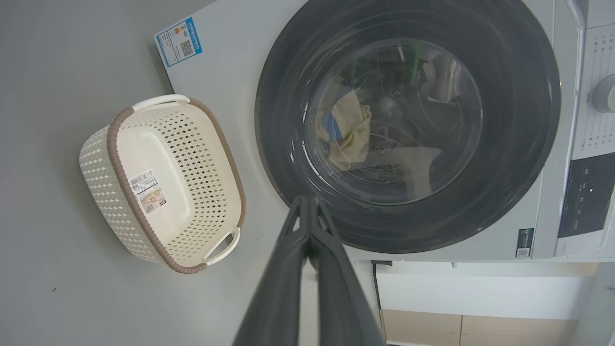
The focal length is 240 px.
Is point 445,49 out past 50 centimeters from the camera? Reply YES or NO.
NO
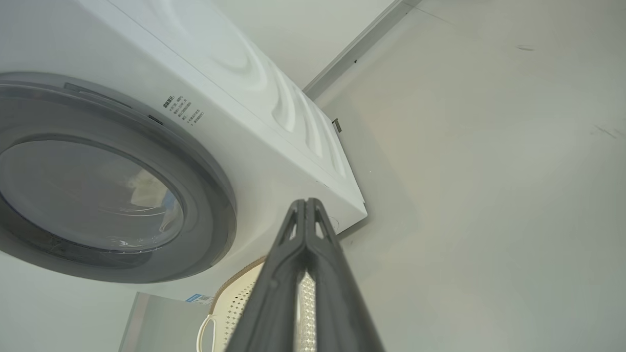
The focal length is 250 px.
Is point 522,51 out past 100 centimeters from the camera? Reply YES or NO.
NO
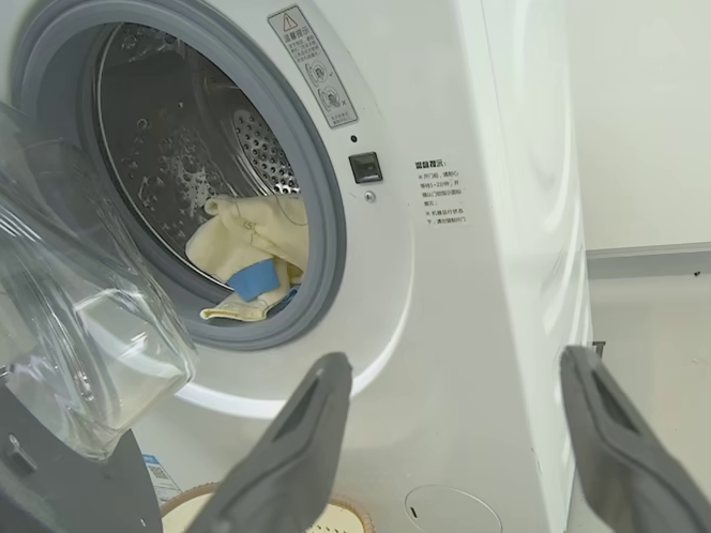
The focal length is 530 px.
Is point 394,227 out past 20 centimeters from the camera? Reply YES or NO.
YES
